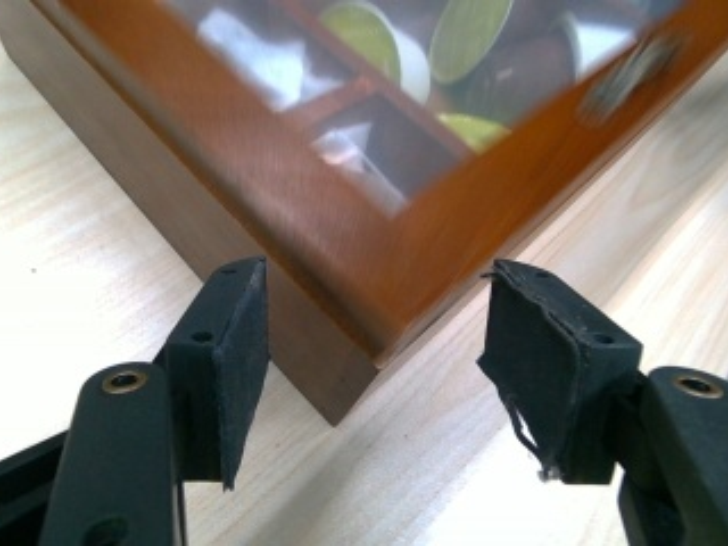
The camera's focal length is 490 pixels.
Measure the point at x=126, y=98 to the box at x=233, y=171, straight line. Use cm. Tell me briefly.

Between the point at x=126, y=98 and the box at x=233, y=171, the distance is 3.9cm.

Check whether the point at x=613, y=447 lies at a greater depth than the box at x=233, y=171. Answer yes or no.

No.

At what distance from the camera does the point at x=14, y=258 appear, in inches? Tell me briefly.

Along the camera's viewing axis, the point at x=14, y=258 is 5.8in out.

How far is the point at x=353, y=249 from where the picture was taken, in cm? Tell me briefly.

Relative to the camera, the point at x=353, y=249 sits at a depth of 10.7cm.

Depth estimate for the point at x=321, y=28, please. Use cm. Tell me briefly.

The point at x=321, y=28 sits 15.4cm from the camera.

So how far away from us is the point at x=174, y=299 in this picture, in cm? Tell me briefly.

Relative to the camera, the point at x=174, y=299 sits at a depth of 15.2cm.

